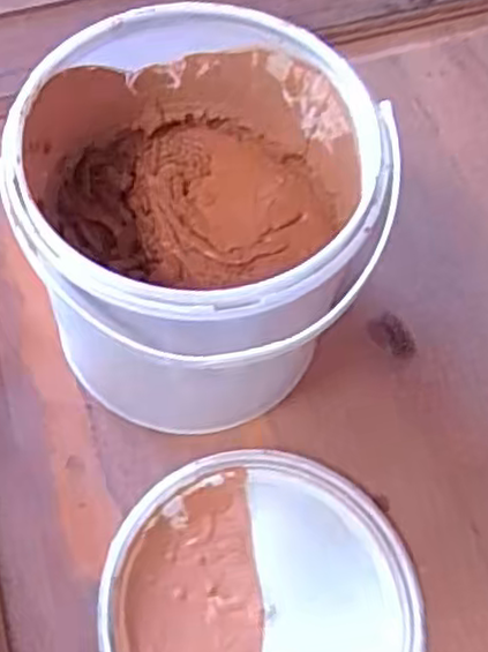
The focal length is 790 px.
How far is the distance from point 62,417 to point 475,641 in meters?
0.277

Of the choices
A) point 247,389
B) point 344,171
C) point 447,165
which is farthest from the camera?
point 447,165

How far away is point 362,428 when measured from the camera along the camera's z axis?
52.1 centimetres

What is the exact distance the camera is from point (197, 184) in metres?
0.473

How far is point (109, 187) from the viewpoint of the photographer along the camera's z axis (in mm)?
464

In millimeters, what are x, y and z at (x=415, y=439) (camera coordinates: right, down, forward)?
(110, 72, 521)

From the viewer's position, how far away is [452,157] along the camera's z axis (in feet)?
2.011

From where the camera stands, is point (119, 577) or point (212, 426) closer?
point (119, 577)

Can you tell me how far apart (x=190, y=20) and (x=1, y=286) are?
0.763 feet

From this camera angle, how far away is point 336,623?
0.456m

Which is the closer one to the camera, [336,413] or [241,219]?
[241,219]

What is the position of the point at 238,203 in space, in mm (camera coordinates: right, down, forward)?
(-4, -74, 471)

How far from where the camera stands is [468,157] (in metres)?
0.615

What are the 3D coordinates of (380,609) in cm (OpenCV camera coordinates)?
(7.5, 15.8, 45.7)

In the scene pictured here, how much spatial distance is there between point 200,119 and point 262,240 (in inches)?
3.55

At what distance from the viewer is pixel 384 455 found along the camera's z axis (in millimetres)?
516

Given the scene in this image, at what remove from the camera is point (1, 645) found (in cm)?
44.1

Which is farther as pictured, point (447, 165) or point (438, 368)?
point (447, 165)

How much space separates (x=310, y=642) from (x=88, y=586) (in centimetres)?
12.9

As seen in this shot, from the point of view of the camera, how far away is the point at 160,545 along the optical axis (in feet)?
1.529

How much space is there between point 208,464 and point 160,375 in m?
0.062

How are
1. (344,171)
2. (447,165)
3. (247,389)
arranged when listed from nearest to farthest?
(344,171) < (247,389) < (447,165)

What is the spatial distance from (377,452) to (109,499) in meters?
0.173
